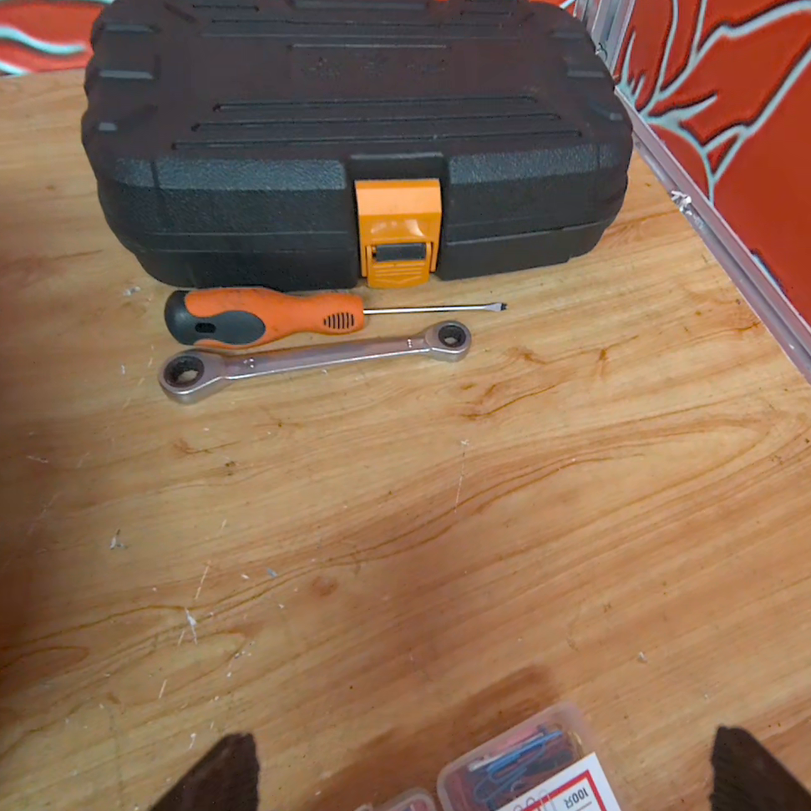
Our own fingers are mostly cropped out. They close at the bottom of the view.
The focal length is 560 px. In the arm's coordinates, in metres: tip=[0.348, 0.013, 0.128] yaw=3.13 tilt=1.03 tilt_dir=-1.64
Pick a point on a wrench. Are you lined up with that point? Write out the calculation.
Wrench: at (200, 373)
Spot straight below the gripper: (461, 791)
Gap right in the picture ≈ -0.118 m
Gap up in the picture ≈ 0.146 m
Picture right, in the arm's axes = (cos(yaw), sin(yaw)) = (cos(3.13), sin(3.13)) = (-1.000, 0.012)
Picture up, in the arm's axes = (-sin(yaw), cos(yaw)) = (-0.012, -1.000)
Move = gap right × picture right + gap up × picture up = -0.118 × (-1.000, 0.012) + 0.146 × (-0.012, -1.000) = (0.116, -0.147) m
Goal = tip + move = (0.348, 0.013) + (0.116, -0.147) = (0.464, -0.134) m
Distance to move = √(0.116² + (-0.147)²) = 0.187 m
Lined up (within 0.02 m)? 0.187 ≥ 0.02, so no
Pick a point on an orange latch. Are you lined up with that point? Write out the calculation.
Orange latch: at (400, 206)
Spot straight below the gripper: (461, 791)
Gap right in the picture ≈ -0.034 m
Gap up in the picture ≈ 0.202 m
Picture right, in the arm's axes = (cos(yaw), sin(yaw)) = (cos(3.13), sin(3.13)) = (-1.000, 0.012)
Picture up, in the arm's axes = (-sin(yaw), cos(yaw)) = (-0.012, -1.000)
Move = gap right × picture right + gap up × picture up = -0.034 × (-1.000, 0.012) + 0.202 × (-0.012, -1.000) = (0.032, -0.202) m
Goal = tip + move = (0.348, 0.013) + (0.032, -0.202) = (0.380, -0.189) m
Distance to move = √(0.032² + (-0.202)²) = 0.205 m
Lined up (within 0.02 m)? 0.205 ≥ 0.02, so no
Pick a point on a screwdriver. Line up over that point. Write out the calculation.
Screwdriver: at (239, 317)
Spot straight below the gripper: (461, 791)
Gap right in the picture ≈ -0.102 m
Gap up in the picture ≈ 0.165 m
Picture right, in the arm's axes = (cos(yaw), sin(yaw)) = (cos(3.13), sin(3.13)) = (-1.000, 0.012)
Picture up, in the arm's axes = (-sin(yaw), cos(yaw)) = (-0.012, -1.000)
Move = gap right × picture right + gap up × picture up = -0.102 × (-1.000, 0.012) + 0.165 × (-0.012, -1.000) = (0.100, -0.166) m
Goal = tip + move = (0.348, 0.013) + (0.100, -0.166) = (0.448, -0.153) m
Distance to move = √(0.100² + (-0.166)²) = 0.194 m
Lined up before moving (within 0.02 m)? 0.194 ≥ 0.02, so no
